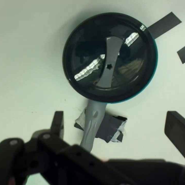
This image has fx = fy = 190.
<question>Looking at the picture, what's the actual width of the dark round lid located at 109,57? In inches, please.</question>
<answer>approximately 4.4 inches</answer>
<question>Work out how far the dark round lid located at 109,57 is from the camera's viewpoint. In inches, please.</question>
<answer>approximately 8.5 inches</answer>
